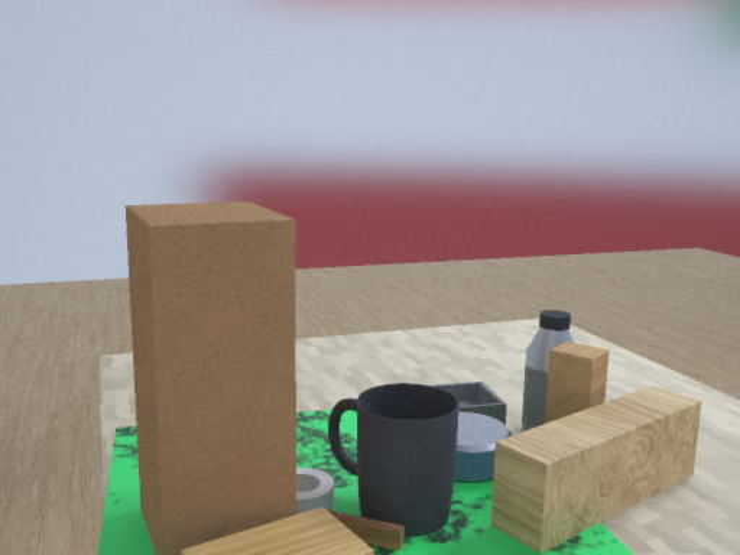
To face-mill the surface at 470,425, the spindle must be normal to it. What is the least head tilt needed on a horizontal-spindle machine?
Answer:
90 degrees
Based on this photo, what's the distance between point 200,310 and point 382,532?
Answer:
0.219 metres
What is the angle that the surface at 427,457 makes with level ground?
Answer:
89 degrees
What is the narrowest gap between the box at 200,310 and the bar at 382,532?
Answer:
0.028 metres
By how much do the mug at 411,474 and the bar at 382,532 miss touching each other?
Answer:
0.007 metres
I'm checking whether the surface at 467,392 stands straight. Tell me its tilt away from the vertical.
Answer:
1 degree
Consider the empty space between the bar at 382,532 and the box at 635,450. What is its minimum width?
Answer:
0.075 metres
